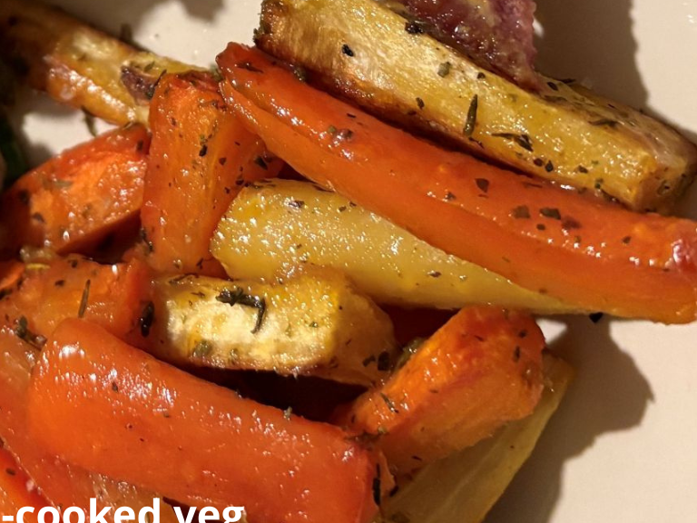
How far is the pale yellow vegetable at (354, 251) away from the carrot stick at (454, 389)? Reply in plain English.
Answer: They're about 2.7 centimeters apart.
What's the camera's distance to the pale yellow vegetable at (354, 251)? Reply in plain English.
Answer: Looks like 18.9 centimeters.
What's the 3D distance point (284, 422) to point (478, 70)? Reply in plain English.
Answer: The distance is about 5.9 centimeters.
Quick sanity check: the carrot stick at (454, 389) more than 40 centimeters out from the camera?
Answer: No.
